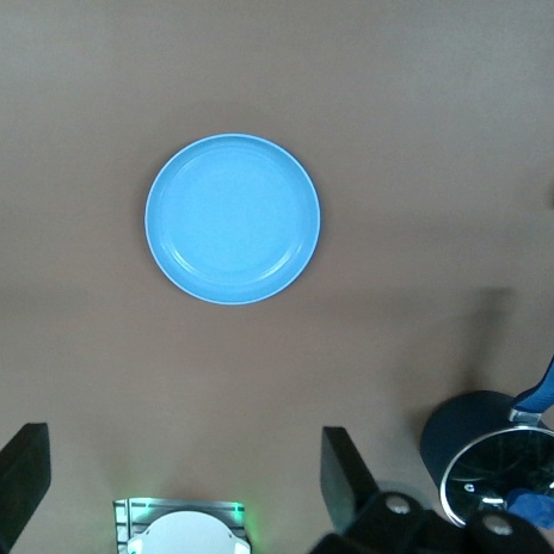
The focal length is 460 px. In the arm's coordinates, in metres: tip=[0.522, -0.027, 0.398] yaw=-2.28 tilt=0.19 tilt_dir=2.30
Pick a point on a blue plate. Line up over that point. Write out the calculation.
Blue plate: pixel (232, 208)
Spot straight below the gripper: (215, 219)
Gap right in the picture ≈ 0.019 m
Gap up in the picture ≈ 0.013 m
Picture right, in the arm's axes = (cos(yaw), sin(yaw)) = (cos(-2.28), sin(-2.28)) = (-0.651, -0.759)
Picture up, in the arm's axes = (-sin(yaw), cos(yaw)) = (0.759, -0.651)
Move = gap right × picture right + gap up × picture up = 0.019 × (-0.651, -0.759) + 0.013 × (0.759, -0.651) = (-0.003, -0.023) m
Target = tip + move = (0.522, -0.027) + (-0.003, -0.023) = (0.519, -0.050) m
Distance to move = √((-0.003)² + (-0.023)²) = 0.023 m
Lined up to begin with (within 0.02 m)? 0.023 ≥ 0.02, so no
